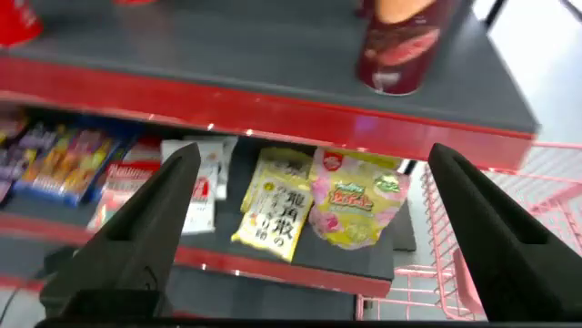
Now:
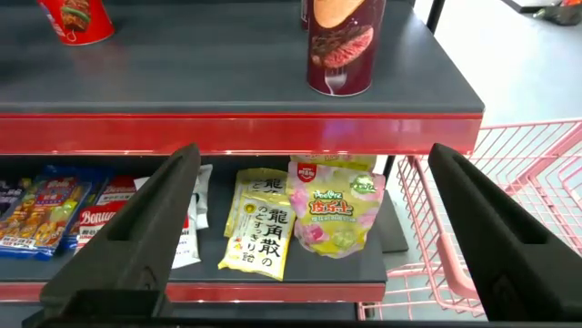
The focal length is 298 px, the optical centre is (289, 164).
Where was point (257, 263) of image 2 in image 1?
[269, 241]
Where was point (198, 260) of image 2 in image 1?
[213, 228]
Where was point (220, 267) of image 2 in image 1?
[233, 239]
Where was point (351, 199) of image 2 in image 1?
[373, 195]
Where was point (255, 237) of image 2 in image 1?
[270, 215]
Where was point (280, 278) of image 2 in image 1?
[289, 259]
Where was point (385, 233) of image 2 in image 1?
[398, 233]
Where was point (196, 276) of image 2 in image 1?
[209, 245]
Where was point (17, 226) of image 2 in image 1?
[50, 168]
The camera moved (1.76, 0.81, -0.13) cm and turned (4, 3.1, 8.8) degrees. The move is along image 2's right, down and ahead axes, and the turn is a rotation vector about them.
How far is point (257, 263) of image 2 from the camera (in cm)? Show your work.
In image 1: (269, 241)
Lens distortion: small
Without the rotation = (269, 241) rotated by (-4, -3.1, -8.8) degrees = (266, 267)
Disparity in x = 266 - 257 = 9 px, too small to triangulate
Depth: about 58.2 cm
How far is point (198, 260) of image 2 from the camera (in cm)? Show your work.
In image 1: (213, 228)
Lens distortion: small
Without the rotation = (213, 228) rotated by (-4, -3.1, -8.8) degrees = (207, 264)
Disparity in x = 207 - 198 = 9 px, too small to triangulate
Depth: about 60.0 cm
